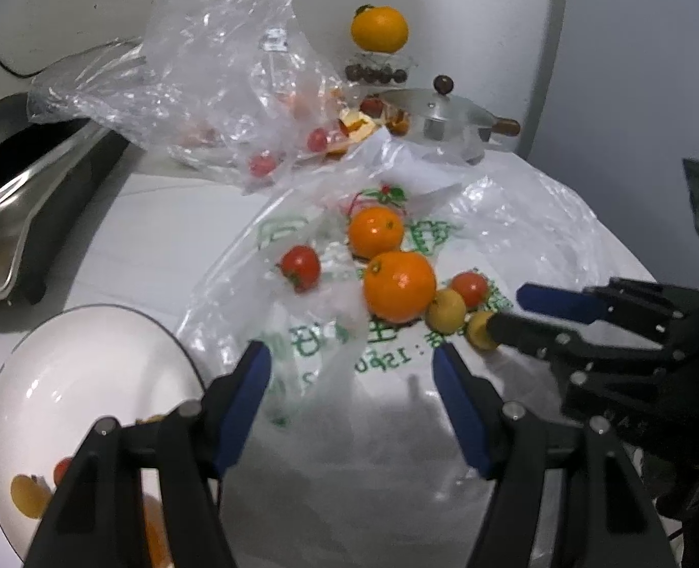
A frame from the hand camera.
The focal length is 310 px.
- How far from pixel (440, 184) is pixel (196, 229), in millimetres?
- Just about 210 mm.
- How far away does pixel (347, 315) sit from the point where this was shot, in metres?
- 0.197 m.
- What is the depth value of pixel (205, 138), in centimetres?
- Looks like 27.8 cm.
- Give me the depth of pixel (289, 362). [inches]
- 6.7 in, roughly.
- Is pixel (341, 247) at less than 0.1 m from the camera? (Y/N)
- N
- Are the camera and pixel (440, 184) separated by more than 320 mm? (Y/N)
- N
